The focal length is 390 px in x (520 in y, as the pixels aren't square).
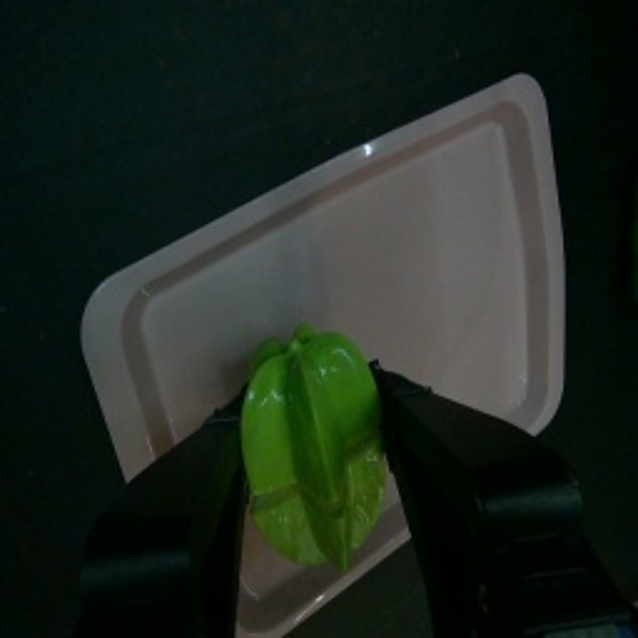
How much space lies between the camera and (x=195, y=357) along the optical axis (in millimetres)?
159

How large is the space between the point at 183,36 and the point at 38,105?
0.165ft

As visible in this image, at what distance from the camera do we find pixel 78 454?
6.01 inches

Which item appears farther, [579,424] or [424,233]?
[579,424]

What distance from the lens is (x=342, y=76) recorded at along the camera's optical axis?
0.157m

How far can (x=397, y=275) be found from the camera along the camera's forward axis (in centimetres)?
18.2

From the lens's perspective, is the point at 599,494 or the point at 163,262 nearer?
the point at 163,262

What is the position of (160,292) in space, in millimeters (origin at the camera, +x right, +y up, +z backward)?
(-61, 8, -150)

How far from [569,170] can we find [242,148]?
0.170 m

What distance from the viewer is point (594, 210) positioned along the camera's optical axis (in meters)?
0.215

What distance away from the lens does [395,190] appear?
0.570ft

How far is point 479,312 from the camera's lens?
20.3cm

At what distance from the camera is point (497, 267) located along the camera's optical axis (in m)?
0.201

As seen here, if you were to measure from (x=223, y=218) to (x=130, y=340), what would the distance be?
49 mm

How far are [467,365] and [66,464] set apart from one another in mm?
188

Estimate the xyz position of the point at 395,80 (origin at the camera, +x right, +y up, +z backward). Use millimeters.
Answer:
(32, 76, -164)

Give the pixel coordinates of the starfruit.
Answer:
(312,444)

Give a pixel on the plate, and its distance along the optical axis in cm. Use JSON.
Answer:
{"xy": [474, 225], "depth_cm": 19.1}

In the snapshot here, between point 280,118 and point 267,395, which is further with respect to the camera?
point 280,118
